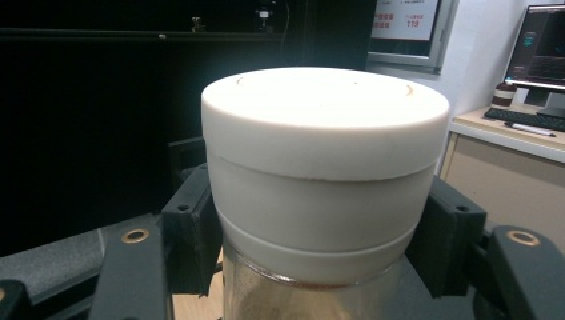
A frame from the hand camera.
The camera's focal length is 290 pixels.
Let me know the depth of the surface at [155, 46].
a. 0.552 meters b. 4.282 meters c. 1.092 meters d. 2.163 meters
=> c
Let me know the depth of the surface at [348, 23].
a. 2.293 meters b. 1.235 meters
=> b
Let me know the depth of the surface at [148, 87].
a. 11.718 meters b. 1.128 meters c. 5.370 meters d. 2.461 meters
=> b
Let me know the depth of the surface at [92, 58].
a. 0.466 meters b. 0.218 meters c. 2.124 meters d. 0.995 meters
=> d
